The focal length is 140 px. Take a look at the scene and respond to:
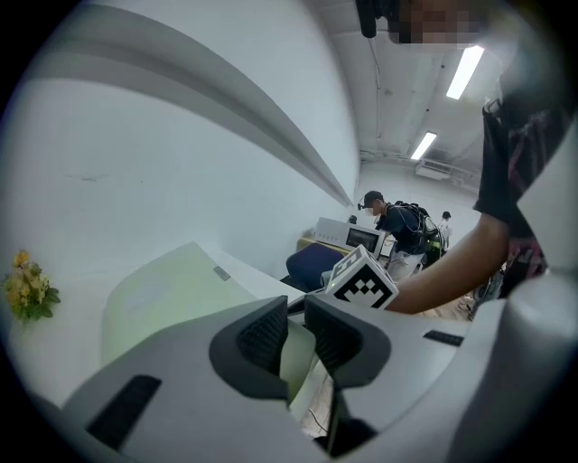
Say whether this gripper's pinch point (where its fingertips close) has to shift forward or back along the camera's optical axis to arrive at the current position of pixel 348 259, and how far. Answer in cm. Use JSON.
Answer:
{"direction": "forward", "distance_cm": 7.1}

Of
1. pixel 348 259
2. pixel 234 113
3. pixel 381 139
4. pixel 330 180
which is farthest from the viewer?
pixel 381 139

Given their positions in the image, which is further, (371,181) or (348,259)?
(371,181)

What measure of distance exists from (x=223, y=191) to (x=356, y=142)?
3.207 m

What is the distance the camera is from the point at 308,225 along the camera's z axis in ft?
5.071

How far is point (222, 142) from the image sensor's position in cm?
48.5

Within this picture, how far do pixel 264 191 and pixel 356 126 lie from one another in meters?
3.034

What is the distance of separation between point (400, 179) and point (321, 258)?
173.56 inches

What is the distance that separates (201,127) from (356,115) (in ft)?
9.824

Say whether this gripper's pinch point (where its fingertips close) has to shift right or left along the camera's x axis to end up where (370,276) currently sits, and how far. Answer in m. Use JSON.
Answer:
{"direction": "right", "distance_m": 0.078}

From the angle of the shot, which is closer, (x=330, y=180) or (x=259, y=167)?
(x=259, y=167)

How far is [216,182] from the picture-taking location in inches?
20.55

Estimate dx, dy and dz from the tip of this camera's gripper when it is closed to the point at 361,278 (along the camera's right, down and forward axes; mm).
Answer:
(68, -1, 25)

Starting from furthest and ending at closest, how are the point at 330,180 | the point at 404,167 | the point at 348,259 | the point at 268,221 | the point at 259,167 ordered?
the point at 404,167
the point at 330,180
the point at 268,221
the point at 259,167
the point at 348,259

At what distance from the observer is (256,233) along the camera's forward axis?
0.824m

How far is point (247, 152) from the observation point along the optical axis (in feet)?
2.001

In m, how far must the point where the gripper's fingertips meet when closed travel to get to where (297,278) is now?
0.839

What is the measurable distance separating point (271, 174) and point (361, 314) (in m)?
0.860

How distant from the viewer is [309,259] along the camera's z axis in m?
0.887

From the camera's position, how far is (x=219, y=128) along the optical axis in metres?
0.452

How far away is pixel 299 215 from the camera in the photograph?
1.283 meters

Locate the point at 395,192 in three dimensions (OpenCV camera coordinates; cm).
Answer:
(314.0, -119.1, 349.8)

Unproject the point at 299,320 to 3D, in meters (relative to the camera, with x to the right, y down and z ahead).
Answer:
(0.010, 0.127, 0.173)

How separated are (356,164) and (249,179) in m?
3.203

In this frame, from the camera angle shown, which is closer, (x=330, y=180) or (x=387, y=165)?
(x=330, y=180)

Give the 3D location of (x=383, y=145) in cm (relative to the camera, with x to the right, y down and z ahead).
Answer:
(236.3, -223.1, 279.5)

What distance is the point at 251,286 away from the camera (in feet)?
1.323
